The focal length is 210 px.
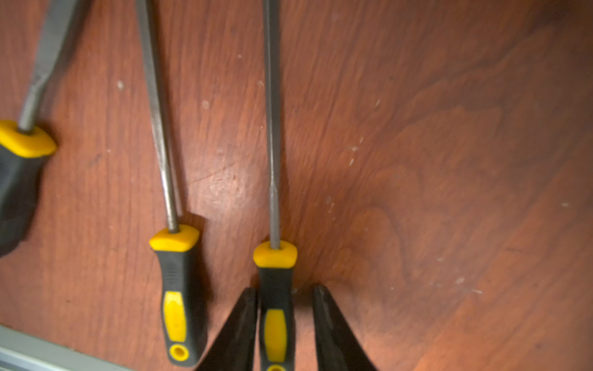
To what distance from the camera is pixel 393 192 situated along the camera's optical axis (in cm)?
8.0

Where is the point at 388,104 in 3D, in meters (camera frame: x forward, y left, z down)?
(0.072, -0.035, -0.025)

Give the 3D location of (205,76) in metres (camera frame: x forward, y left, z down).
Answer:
(0.072, 0.029, -0.034)

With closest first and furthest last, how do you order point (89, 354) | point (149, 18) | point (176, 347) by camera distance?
point (149, 18), point (176, 347), point (89, 354)

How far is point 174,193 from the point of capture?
0.282 ft

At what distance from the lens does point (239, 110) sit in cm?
7.5

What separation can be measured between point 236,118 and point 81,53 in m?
0.057

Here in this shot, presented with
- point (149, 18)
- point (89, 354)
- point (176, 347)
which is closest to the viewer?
point (149, 18)

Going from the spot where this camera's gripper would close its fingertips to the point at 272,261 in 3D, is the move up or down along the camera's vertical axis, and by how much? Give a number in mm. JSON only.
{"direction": "up", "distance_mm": 22}

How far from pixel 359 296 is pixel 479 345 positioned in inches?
2.51

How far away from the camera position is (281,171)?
0.264 ft

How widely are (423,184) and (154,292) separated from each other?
0.420 feet

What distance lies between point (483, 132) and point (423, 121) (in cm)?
2.1

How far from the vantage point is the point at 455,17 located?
0.064 meters

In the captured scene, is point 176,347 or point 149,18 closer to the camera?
point 149,18

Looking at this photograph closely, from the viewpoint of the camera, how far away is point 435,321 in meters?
0.096

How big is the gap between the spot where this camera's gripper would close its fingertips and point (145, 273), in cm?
6.9

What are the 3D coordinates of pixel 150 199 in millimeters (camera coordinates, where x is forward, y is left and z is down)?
(87, 58, 7)

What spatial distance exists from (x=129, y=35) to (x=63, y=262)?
0.102 meters

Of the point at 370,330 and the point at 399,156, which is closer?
the point at 399,156

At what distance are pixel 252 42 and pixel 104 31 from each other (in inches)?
1.98

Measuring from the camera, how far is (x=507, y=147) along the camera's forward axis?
7.3cm

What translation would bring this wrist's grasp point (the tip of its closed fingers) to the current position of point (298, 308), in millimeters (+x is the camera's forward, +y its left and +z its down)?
(3, -4, 5)

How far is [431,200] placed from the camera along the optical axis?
3.16 inches

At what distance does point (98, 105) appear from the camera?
7.7cm

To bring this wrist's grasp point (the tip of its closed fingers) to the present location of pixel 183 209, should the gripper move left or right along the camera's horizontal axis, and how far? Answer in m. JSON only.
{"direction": "left", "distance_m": 0.045}
